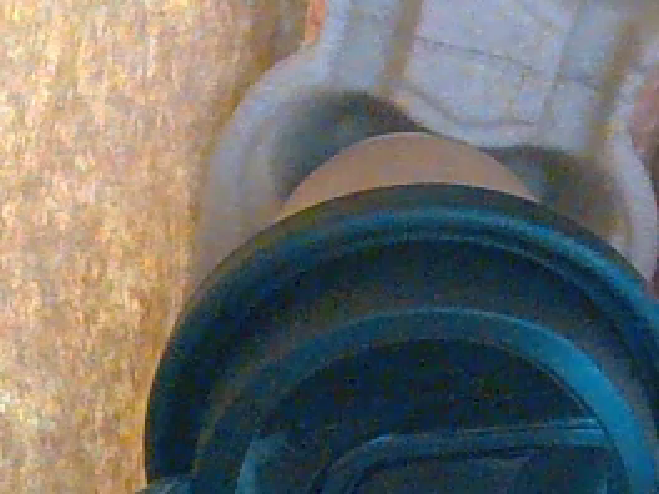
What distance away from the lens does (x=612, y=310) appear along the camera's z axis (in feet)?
0.485

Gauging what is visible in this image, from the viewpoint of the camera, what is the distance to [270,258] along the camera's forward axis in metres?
0.145

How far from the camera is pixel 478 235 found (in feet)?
0.483

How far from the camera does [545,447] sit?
0.454ft

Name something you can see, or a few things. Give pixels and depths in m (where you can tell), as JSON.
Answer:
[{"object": "matt tan paper cup", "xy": [408, 170]}, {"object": "takeout coffee", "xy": [418, 440], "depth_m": 0.138}]

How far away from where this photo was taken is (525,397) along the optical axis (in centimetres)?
13.8

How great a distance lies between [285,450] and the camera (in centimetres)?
13.8

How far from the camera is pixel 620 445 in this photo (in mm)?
136

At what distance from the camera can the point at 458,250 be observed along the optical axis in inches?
5.71
